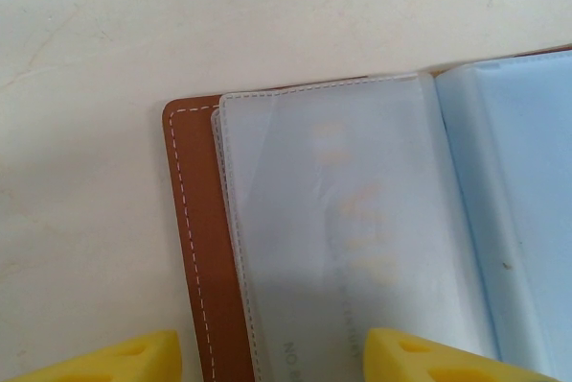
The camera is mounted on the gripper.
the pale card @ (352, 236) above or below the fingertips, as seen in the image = above
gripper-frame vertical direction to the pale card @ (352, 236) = up
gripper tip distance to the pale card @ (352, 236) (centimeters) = 3.5
